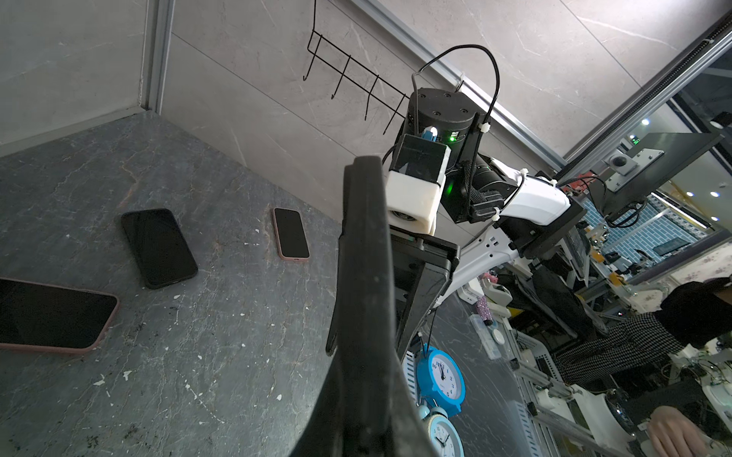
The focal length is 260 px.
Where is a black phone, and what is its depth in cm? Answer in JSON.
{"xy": [293, 250], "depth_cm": 61.2}
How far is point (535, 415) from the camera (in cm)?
70.5
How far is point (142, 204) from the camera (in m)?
0.489
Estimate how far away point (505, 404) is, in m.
0.675
